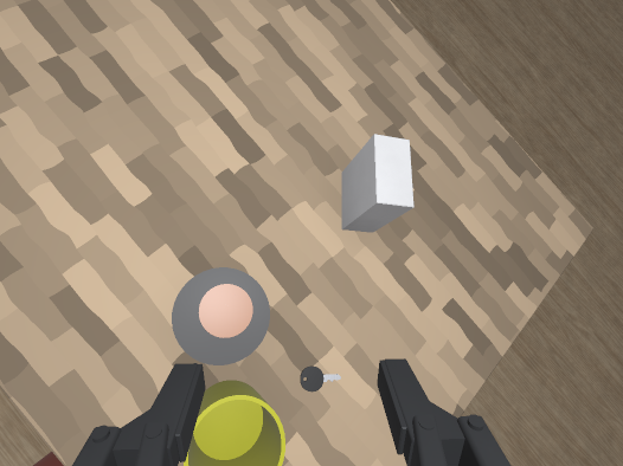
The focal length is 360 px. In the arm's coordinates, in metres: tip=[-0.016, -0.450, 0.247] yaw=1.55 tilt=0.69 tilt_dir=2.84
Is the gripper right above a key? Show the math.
Key: at (315, 379)
Going straight down, the gripper lands at: (239, 350)
Offset right in the picture ≈ 0.075 m
Offset up in the picture ≈ -0.029 m
Picture right, in the arm's axes = (cos(yaw), sin(yaw)) = (cos(1.55), sin(1.55)) = (0.021, 1.000)
Picture up, in the arm's axes = (-sin(yaw), cos(yaw)) = (-1.000, 0.021)
Move = offset right * picture right + offset up * picture up = 0.075 * (0.021, 1.000) + (-0.029) * (-1.000, 0.021) = (0.031, 0.074) m
Goal = tip + move = (-0.016, -0.450) + (0.031, 0.074) = (0.015, -0.376) m
Length of the move = sqrt(0.031^2 + 0.074^2) = 0.080 m
Lined up (within 0.02 m)? 0.080 >= 0.02, so no
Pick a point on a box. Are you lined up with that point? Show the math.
Box: at (377, 185)
Going straight down, the gripper lands at: (239, 350)
Offset right in the picture ≈ 0.112 m
Offset up in the picture ≈ 0.144 m
Picture right, in the arm's axes = (cos(yaw), sin(yaw)) = (cos(1.55), sin(1.55)) = (0.021, 1.000)
Picture up, in the arm's axes = (-sin(yaw), cos(yaw)) = (-1.000, 0.021)
Move = offset right * picture right + offset up * picture up = 0.112 * (0.021, 1.000) + 0.144 * (-1.000, 0.021) = (-0.142, 0.115) m
Goal = tip + move = (-0.016, -0.450) + (-0.142, 0.115) = (-0.158, -0.335) m
Length of the move = sqrt((-0.142)^2 + 0.115^2) = 0.183 m
Lined up (within 0.02 m)? 0.183 >= 0.02, so no
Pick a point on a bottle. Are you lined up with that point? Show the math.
Bottle: at (220, 316)
Going straight down, the gripper lands at: (239, 350)
Offset right in the picture ≈ -0.025 m
Offset up in the picture ≈ 0.025 m
Picture right, in the arm's axes = (cos(yaw), sin(yaw)) = (cos(1.55), sin(1.55)) = (0.021, 1.000)
Picture up, in the arm's axes = (-sin(yaw), cos(yaw)) = (-1.000, 0.021)
Move = offset right * picture right + offset up * picture up = -0.025 * (0.021, 1.000) + 0.025 * (-1.000, 0.021) = (-0.026, -0.024) m
Goal = tip + move = (-0.016, -0.450) + (-0.026, -0.024) = (-0.042, -0.474) m
Length of the move = sqrt((-0.026)^2 + (-0.024)^2) = 0.035 m
Lined up (within 0.02 m)? 0.035 >= 0.02, so no
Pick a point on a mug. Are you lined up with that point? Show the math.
Mug: at (233, 450)
Going straight down, the gripper lands at: (239, 350)
Offset right in the picture ≈ -0.003 m
Offset up in the picture ≈ -0.084 m
Picture right, in the arm's axes = (cos(yaw), sin(yaw)) = (cos(1.55), sin(1.55)) = (0.021, 1.000)
Picture up, in the arm's axes = (-sin(yaw), cos(yaw)) = (-1.000, 0.021)
Move = offset right * picture right + offset up * picture up = -0.003 * (0.021, 1.000) + (-0.084) * (-1.000, 0.021) = (0.084, -0.005) m
Goal = tip + move = (-0.016, -0.450) + (0.084, -0.005) = (0.068, -0.455) m
Length of the move = sqrt(0.084^2 + (-0.005)^2) = 0.084 m
Lined up (within 0.02 m)? 0.084 >= 0.02, so no
